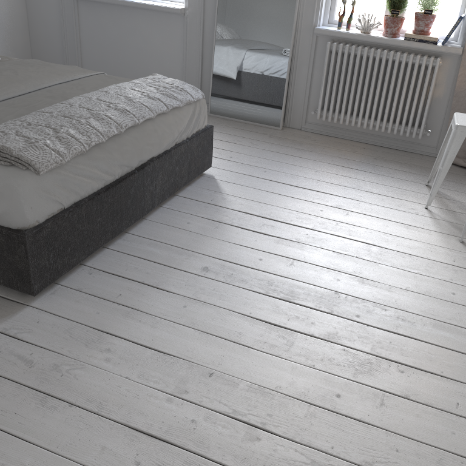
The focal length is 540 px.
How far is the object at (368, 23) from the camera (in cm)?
398.2
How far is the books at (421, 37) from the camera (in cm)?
389.4
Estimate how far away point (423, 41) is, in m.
3.897
